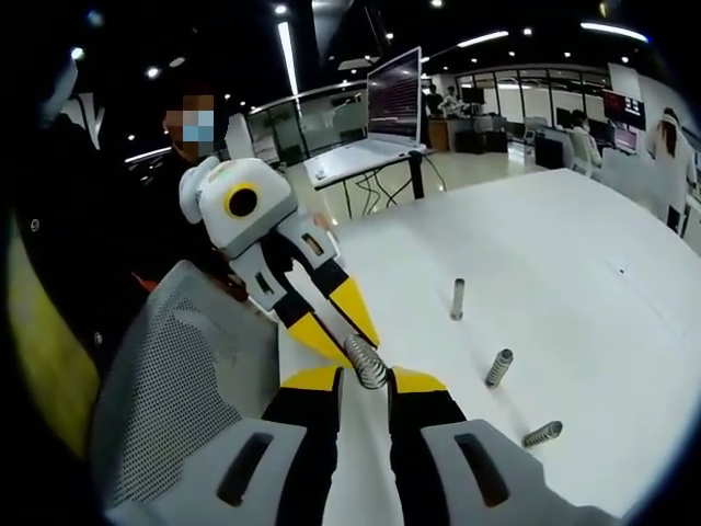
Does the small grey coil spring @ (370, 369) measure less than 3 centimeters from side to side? yes
